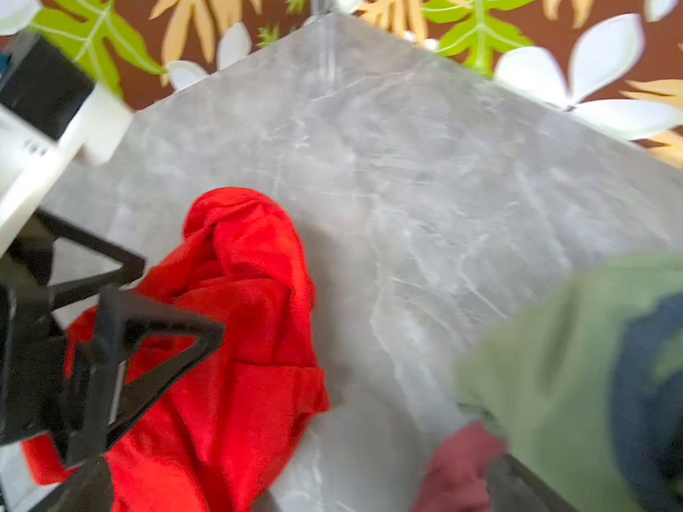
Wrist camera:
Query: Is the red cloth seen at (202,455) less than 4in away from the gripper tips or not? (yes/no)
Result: No.
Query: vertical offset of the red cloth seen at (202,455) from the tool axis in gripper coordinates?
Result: 5.0in down.
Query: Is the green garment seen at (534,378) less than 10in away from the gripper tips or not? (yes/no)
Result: Yes.
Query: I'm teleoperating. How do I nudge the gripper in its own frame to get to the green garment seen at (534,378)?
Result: 4.4in right, then 1.4in down, then 2.7in forward.
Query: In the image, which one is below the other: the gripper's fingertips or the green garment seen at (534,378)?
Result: The gripper's fingertips.
